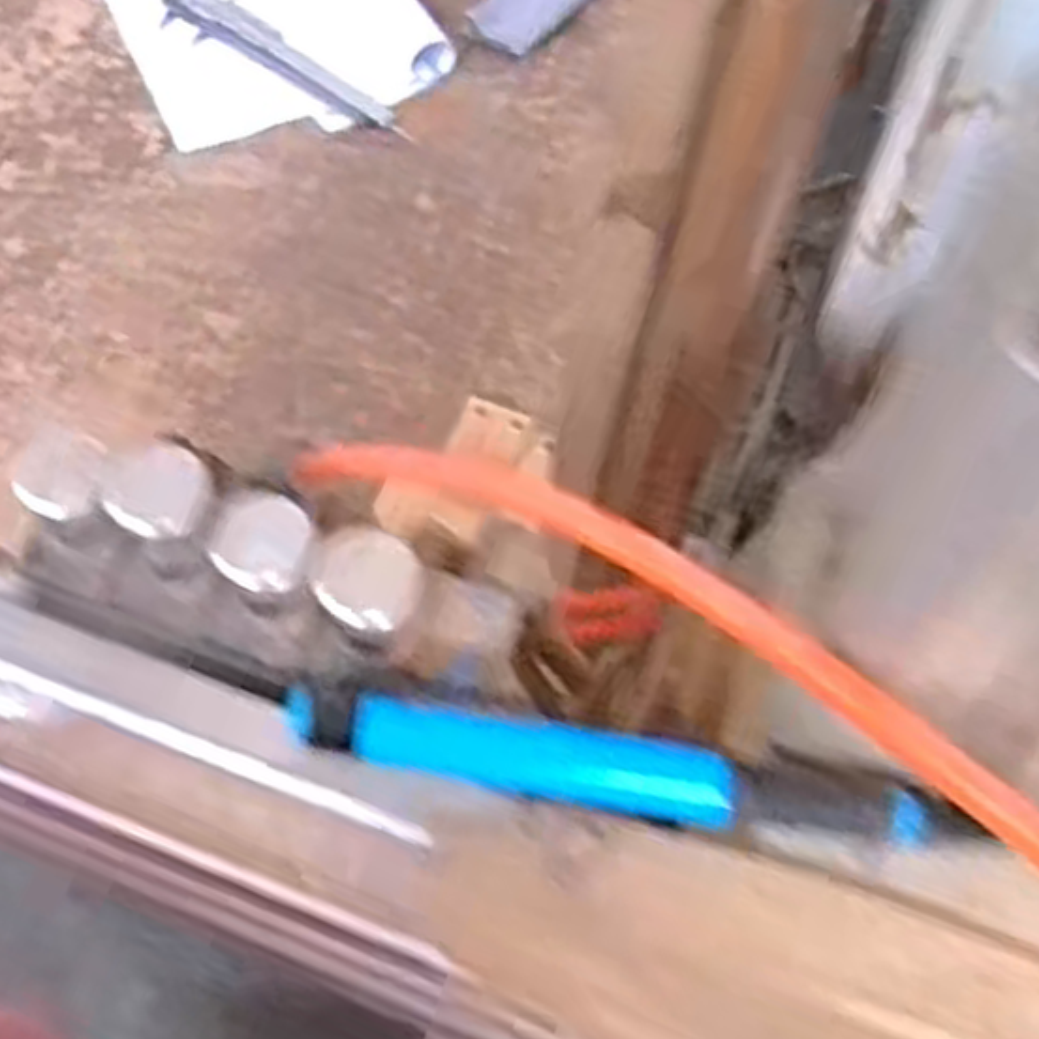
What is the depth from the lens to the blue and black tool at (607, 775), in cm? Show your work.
Edges: (283, 709), (936, 834)
Actual size across the line of sight ≈ 11.9 cm
Size in pixels = √((936 − 283)² + (834 − 709)²) = 665 px
Focal length ≈ 1390 px
Depth = focal length × actual size / size in pixels = 1390 × 11.9 / 665 = 24.9 cm
